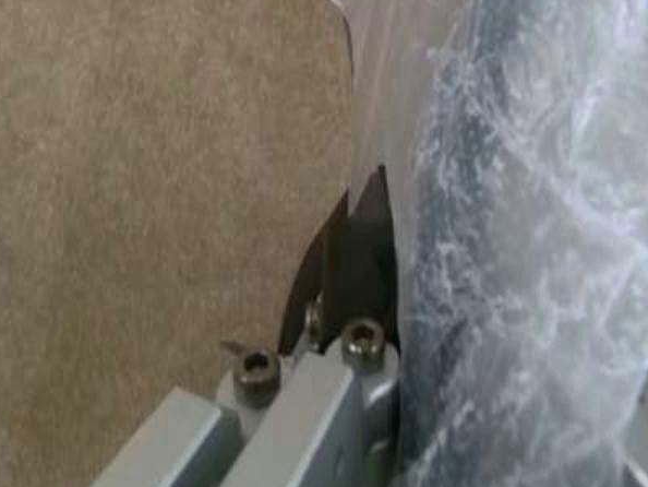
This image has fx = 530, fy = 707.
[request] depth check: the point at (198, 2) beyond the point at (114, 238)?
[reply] Yes
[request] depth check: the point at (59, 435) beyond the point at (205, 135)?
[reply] No
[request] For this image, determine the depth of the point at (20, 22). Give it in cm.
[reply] 43.0 cm
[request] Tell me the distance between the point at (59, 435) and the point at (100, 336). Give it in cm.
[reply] 5.2 cm
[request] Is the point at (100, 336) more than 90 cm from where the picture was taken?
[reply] No
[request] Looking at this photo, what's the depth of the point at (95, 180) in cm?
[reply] 40.6 cm
